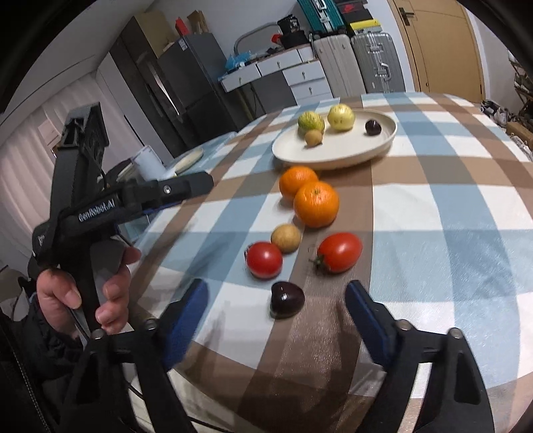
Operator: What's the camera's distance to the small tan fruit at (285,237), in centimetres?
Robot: 17.8
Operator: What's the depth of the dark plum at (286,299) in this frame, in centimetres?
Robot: 13.6
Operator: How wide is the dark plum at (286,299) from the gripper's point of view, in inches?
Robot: 1.0
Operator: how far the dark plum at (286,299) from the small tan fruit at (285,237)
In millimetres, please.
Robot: 58
